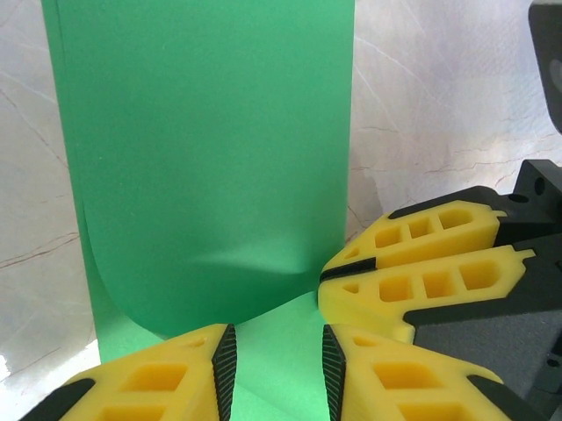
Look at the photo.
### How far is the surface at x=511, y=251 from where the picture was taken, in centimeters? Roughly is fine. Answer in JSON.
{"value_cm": 10}

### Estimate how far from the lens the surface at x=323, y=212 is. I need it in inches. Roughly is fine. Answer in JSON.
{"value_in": 5}

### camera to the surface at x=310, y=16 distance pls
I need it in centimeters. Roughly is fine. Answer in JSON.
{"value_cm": 12}

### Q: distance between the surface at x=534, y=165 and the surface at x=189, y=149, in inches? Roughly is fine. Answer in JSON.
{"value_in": 5}

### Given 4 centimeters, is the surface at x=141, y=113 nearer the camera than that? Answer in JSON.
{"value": false}

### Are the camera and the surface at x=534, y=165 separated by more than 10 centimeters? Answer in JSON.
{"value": true}

